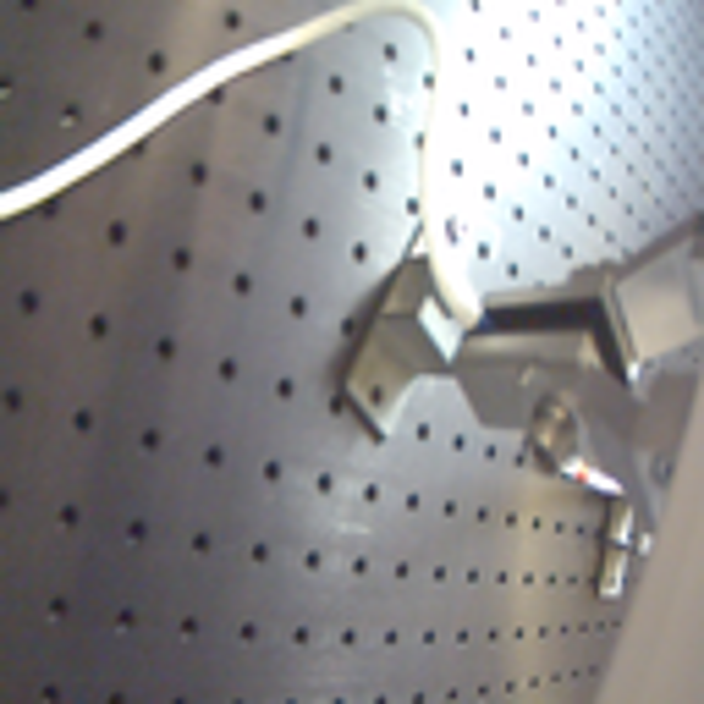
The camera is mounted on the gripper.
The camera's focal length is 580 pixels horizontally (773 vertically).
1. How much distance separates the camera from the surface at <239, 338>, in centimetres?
Estimated at 20.6 cm.
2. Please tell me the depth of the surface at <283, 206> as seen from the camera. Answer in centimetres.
Around 21.5 cm.
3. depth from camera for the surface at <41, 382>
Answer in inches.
Roughly 6.5 in from the viewpoint.
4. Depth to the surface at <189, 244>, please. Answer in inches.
7.6 in from the camera.
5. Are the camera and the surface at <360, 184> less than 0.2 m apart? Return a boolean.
false
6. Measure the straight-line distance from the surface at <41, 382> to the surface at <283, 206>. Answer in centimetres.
About 10.0 cm.
